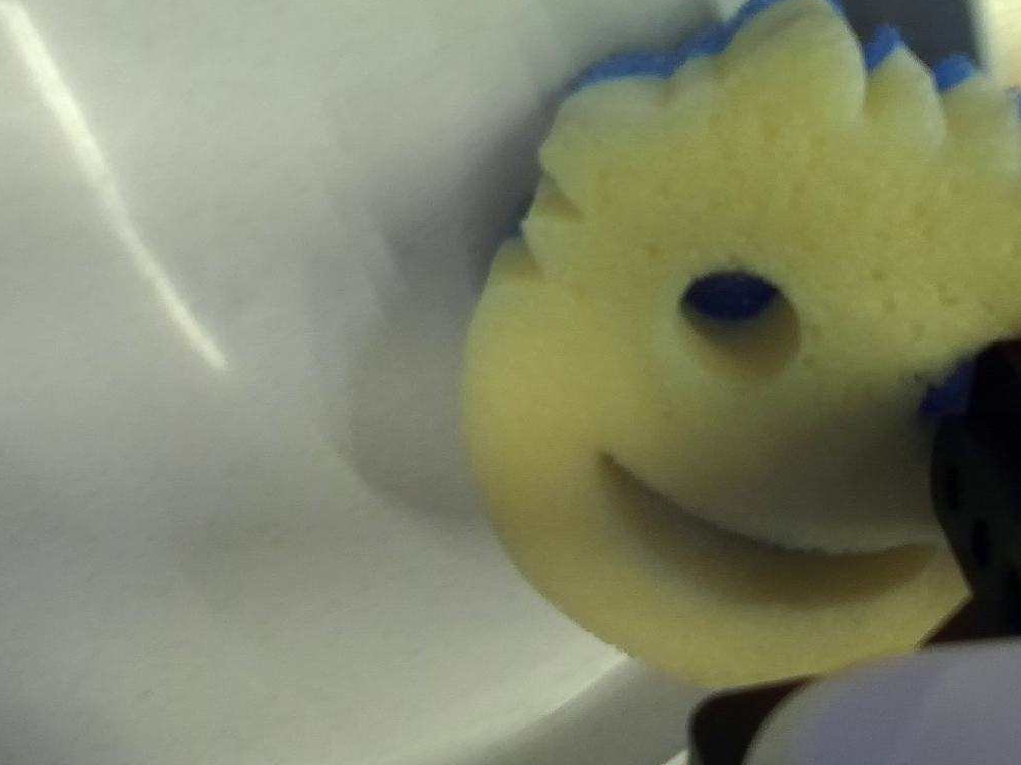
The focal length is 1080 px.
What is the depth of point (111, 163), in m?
0.162
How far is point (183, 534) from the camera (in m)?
0.194
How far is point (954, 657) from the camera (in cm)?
7.8
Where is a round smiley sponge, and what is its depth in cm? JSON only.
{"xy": [825, 215], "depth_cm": 13.8}
